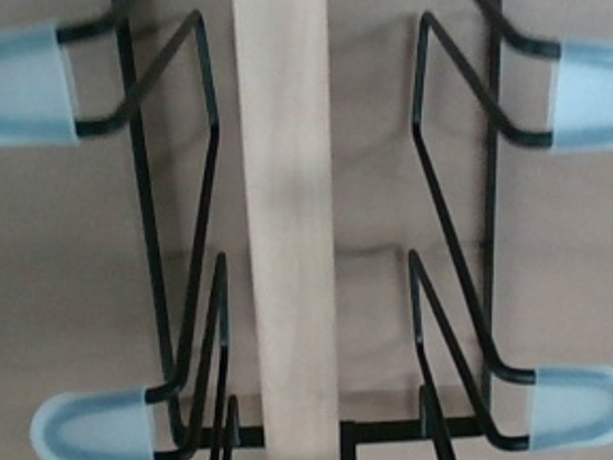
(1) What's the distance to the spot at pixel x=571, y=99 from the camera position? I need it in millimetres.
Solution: 144 mm
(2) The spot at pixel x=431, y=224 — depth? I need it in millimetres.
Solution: 320 mm
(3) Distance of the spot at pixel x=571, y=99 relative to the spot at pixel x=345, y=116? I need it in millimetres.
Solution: 164 mm
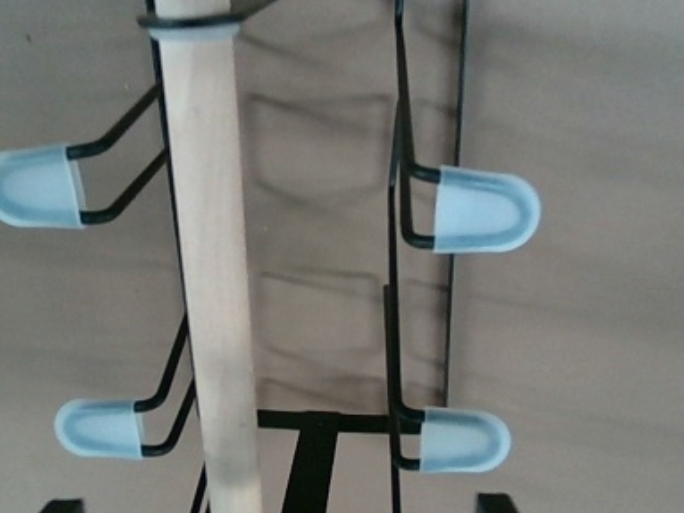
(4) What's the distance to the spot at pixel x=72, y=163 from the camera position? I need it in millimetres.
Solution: 162 mm
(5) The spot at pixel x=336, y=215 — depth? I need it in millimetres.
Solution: 325 mm
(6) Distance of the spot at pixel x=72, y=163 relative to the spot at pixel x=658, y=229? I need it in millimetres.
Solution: 258 mm
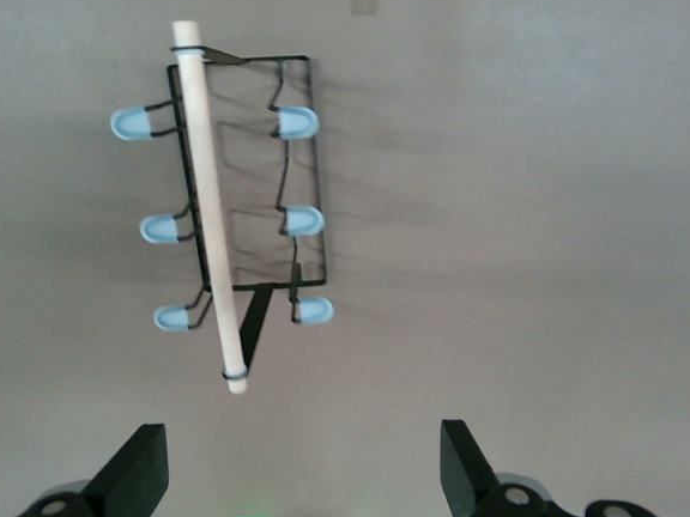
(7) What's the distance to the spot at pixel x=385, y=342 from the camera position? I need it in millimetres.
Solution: 531 mm
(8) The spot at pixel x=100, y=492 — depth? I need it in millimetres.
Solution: 113 mm
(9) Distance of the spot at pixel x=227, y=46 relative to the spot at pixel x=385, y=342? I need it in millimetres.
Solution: 347 mm
